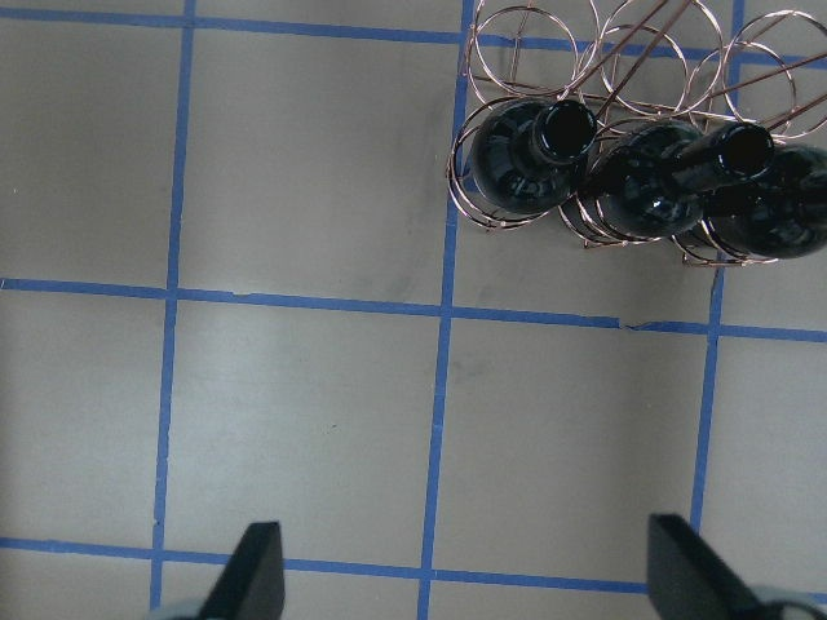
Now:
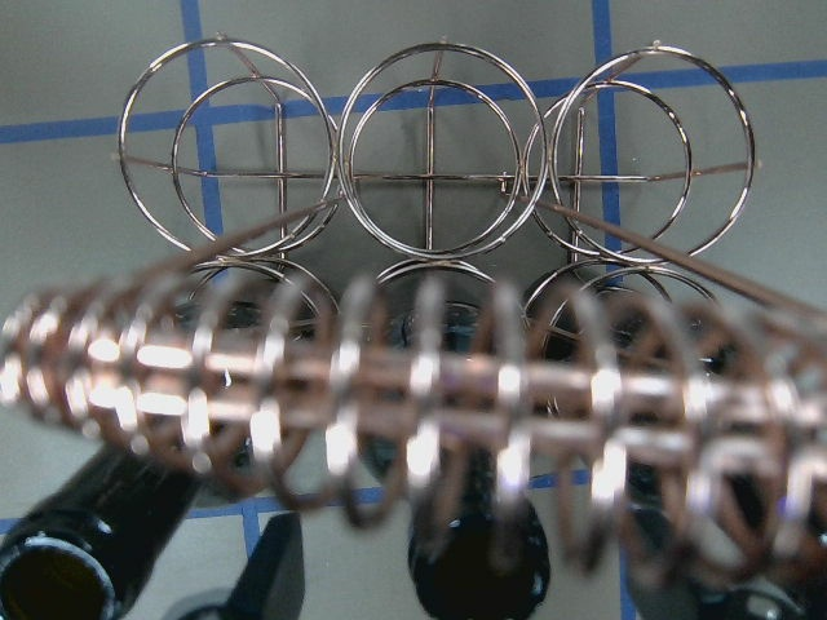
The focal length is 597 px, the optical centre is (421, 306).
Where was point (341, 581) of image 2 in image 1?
[500, 379]
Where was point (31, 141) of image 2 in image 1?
[349, 38]
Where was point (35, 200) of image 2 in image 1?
[343, 78]
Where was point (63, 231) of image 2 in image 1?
[357, 101]
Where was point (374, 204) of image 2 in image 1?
hidden
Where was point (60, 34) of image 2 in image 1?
out of view
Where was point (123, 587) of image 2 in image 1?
moved
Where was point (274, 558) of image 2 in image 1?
on the gripper
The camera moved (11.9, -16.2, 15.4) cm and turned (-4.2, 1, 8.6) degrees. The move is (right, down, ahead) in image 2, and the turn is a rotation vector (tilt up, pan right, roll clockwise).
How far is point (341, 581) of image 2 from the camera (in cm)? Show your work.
Match in image 1: (500, 379)
Lens distortion: small
With the camera's turn undone = (500, 379) rotated by (4.2, -1, -8.6) degrees = (496, 323)
Disparity in y = 323 - 581 = -258 px
Pixels from centre = 323 - 306 = 17 px
Depth = (focal length * move down - pixels from centre * move ahead) / disparity = (597 * (-16.2) - 17 * 15.4) / (-258) = (-9671.4 - 261.8) / (-258) = -9933.2 / (-258) = 38.5 cm
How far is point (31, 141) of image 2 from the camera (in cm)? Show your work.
Match in image 1: (349, 38)
Lens distortion: small
With the camera's turn undone = (349, 38) rotated by (4.2, -1, -8.6) degrees = (291, -2)
Disparity in x = 291 - 31 = 260 px
Pixels from centre = 291 - 421 = -130 px
Depth = (focal length * move right - pixels from centre * move ahead) / disparity = (597 * 11.9 - (-130) * 15.4) / 260 = (7104.3 - (-2002)) / 260 = 9106.3 / 260 = 35.0 cm
